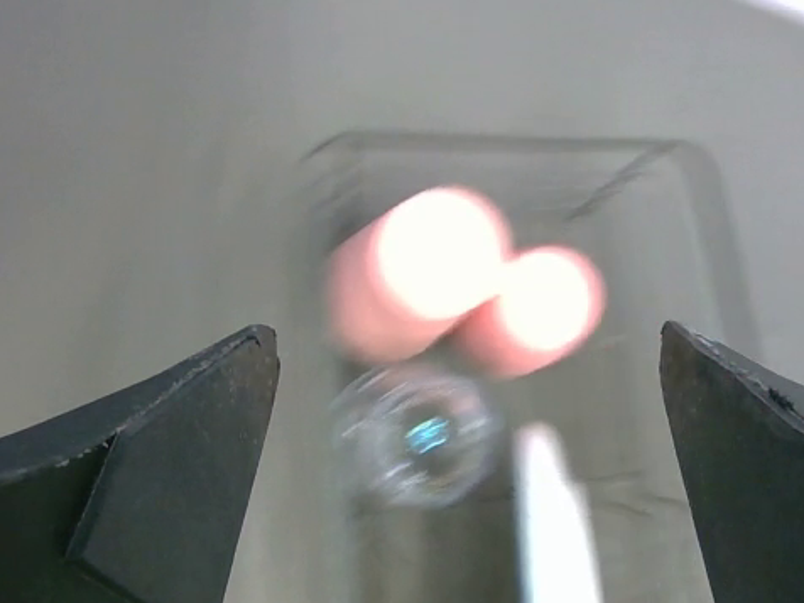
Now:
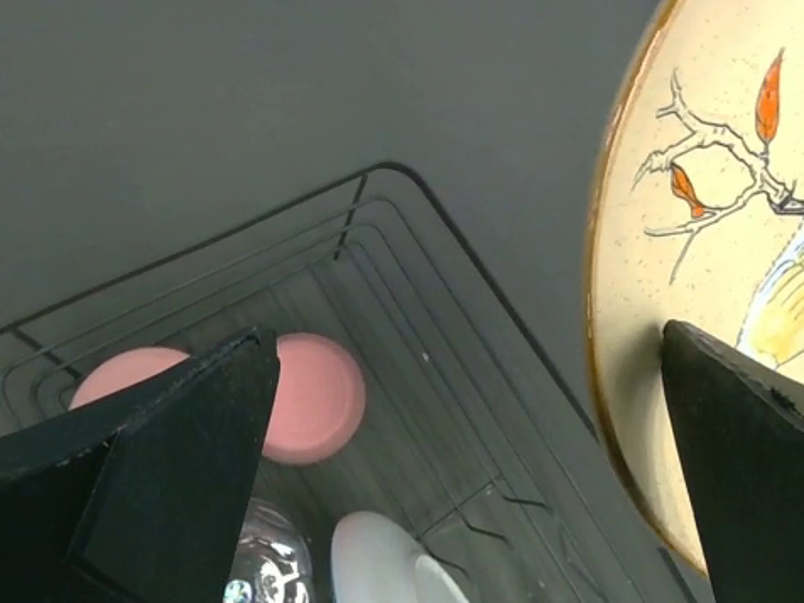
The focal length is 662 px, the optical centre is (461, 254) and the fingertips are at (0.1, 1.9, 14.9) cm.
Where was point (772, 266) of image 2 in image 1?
out of view
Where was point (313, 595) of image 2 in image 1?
[491, 464]
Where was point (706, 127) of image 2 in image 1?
out of view
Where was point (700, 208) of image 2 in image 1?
out of view
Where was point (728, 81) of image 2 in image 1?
out of view
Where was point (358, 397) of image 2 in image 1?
[592, 322]
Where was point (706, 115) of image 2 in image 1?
out of view
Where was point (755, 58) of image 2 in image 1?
out of view
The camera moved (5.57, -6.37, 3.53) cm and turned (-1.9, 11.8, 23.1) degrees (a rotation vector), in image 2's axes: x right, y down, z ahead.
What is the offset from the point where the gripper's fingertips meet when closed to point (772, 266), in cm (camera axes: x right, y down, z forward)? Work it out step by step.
Same point in image 1: out of view, so can't triangulate
Depth by eye ≈ 16.8 cm
Right of the camera = (x - centre x) * depth / focal length = (772 - 461) * 16.8 / 662 = 7.9 cm
Down from the camera = (y - centre y) * depth / focal length = (266 - 254) * 16.8 / 662 = 0.3 cm
From the fingertips = (right, down, depth) - fingertips = (7.9, 0.3, 16.8) - (0.1, 1.9, 14.9) = (7.8, -1.6, 1.9) cm
Between the fingers? no
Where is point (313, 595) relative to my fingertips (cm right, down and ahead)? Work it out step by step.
Same point in image 1: (491, 464)
Lens distortion: small
With the camera's turn undone = (491, 464) rotated by (1.9, -11.8, -23.1) degrees = (433, 439)
Shift in y = 439 - 595 = -156 px
Pixels from centre = 439 - 254 = 185 px
Depth = (focal length * move down - pixels from centre * move ahead) / shift = (662 * (-6.37) - 185 * 3.53) / (-156) = (-4216.94 - 653.05) / (-156) = -4869.99 / (-156) = 31.2 cm
Right of the camera ≈ -7.1 cm
Down from the camera ≈ 16.2 cm
From the fingertips = (right, down, depth) - fingertips = (-7.1, 16.2, 31.2) - (0.1, 1.9, 14.9) = (-7.2, 14.3, 16.3) cm
Between the fingers? no
